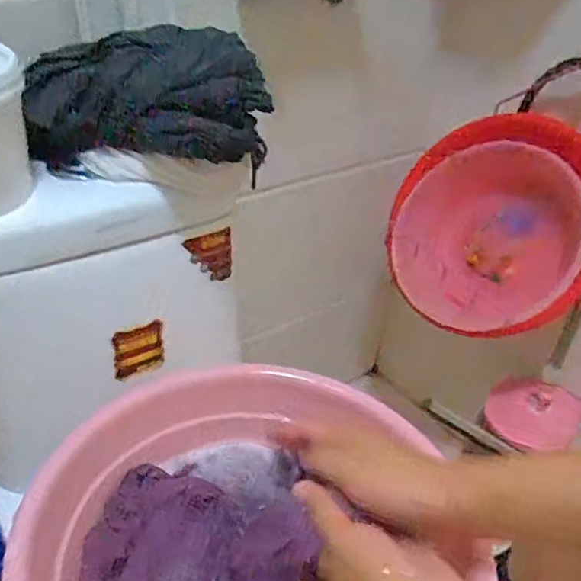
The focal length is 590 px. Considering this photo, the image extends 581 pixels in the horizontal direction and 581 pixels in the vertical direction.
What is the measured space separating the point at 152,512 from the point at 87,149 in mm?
368

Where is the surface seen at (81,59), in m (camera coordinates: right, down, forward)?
(-0.209, -0.230, 0.588)

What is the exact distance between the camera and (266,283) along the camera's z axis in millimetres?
1162

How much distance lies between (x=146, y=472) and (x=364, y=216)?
0.718 meters

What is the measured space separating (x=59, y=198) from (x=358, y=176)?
661 mm

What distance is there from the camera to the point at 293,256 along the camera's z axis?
1147 millimetres

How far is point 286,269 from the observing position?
3.796 ft

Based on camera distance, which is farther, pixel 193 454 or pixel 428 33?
pixel 428 33

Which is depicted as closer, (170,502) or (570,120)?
(170,502)

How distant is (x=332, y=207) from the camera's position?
1116 millimetres

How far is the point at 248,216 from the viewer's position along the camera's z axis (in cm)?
107.7

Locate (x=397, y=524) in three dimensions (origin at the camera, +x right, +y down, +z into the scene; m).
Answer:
(0.080, 0.175, 0.434)

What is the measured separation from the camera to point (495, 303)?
1072 millimetres

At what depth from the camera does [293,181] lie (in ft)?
3.499

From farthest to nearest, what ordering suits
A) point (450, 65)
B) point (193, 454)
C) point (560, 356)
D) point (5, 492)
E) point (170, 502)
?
point (450, 65) > point (560, 356) > point (5, 492) > point (193, 454) > point (170, 502)

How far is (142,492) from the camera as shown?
0.541 meters

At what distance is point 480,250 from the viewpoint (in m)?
1.046

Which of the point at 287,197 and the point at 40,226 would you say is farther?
the point at 287,197

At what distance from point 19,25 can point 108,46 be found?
0.560 feet

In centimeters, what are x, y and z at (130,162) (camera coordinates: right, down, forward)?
(-16.4, -13.1, 59.9)

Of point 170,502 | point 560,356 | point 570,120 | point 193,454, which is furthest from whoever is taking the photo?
point 560,356

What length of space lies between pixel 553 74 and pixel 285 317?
609 mm

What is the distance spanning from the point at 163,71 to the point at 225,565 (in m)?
0.470
